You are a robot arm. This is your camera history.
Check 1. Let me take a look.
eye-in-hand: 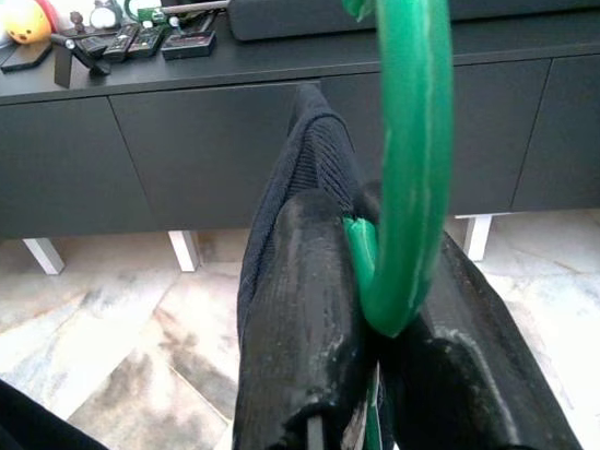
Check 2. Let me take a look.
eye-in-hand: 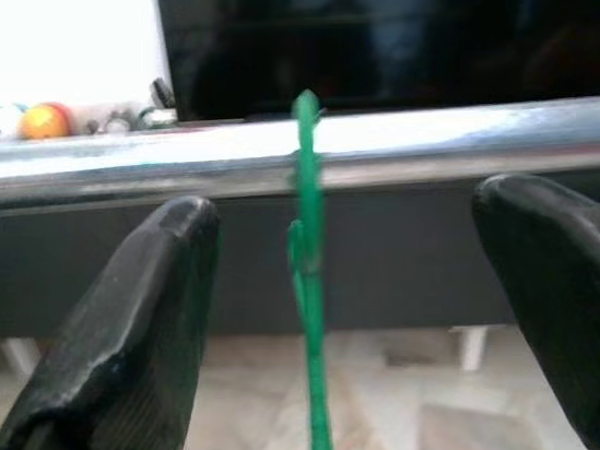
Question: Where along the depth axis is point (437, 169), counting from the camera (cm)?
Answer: 13.2 centimetres

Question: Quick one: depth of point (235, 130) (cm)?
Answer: 13.1 centimetres

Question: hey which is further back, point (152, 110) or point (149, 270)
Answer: point (152, 110)

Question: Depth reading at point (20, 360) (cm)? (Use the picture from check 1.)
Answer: 102.0 centimetres

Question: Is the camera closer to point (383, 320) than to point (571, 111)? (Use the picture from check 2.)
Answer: no

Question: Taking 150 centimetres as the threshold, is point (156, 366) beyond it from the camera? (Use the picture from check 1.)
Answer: no

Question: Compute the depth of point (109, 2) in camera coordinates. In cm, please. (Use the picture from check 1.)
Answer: 102.7 centimetres

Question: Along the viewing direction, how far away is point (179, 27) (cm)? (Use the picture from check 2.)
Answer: 89.0 centimetres

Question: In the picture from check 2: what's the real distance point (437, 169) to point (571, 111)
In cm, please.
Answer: 4.1 centimetres

